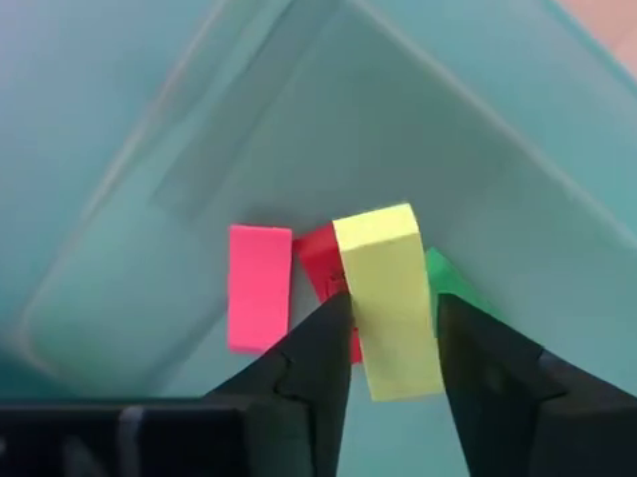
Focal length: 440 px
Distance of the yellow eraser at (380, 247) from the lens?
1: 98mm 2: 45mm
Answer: 1: 98mm
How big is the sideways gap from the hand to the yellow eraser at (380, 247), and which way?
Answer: left by 6mm
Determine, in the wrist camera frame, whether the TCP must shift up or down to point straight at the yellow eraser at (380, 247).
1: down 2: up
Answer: 2: up
